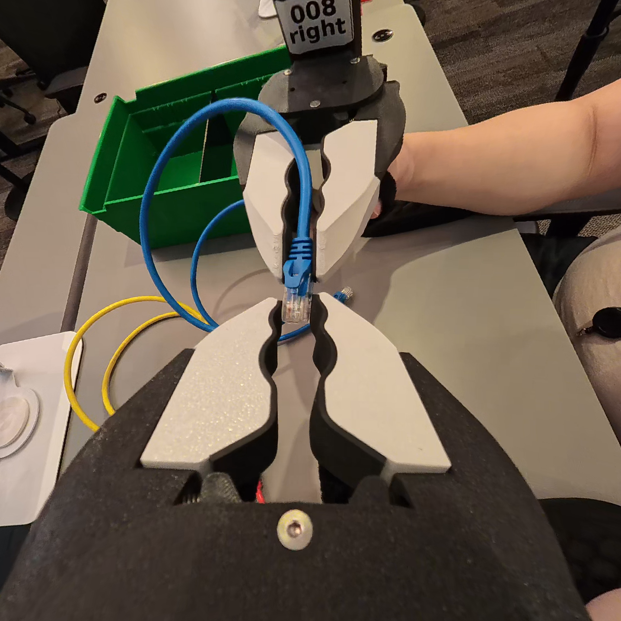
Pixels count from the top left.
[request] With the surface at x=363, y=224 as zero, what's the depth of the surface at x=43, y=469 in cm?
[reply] 18.4
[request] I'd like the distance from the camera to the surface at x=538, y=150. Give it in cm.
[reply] 30.2
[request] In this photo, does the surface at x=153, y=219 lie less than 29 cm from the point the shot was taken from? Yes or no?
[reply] No.
